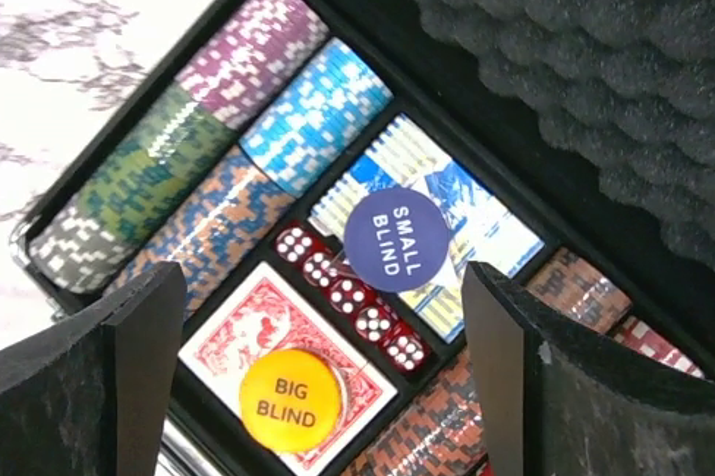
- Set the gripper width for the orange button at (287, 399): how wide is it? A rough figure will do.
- 0.05 m, roughly.
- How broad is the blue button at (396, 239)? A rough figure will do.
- The blue button at (396, 239): about 0.05 m.
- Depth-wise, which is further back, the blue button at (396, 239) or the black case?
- It would be the blue button.
